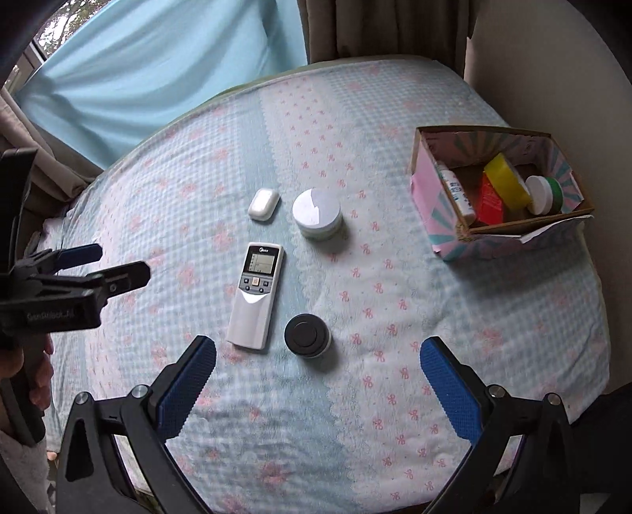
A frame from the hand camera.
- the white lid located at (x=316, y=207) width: 6.8 cm
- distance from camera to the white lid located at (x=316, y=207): 33.7 cm
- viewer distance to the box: 30.4 cm
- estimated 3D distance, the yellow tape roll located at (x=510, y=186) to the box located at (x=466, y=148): 9.7 cm
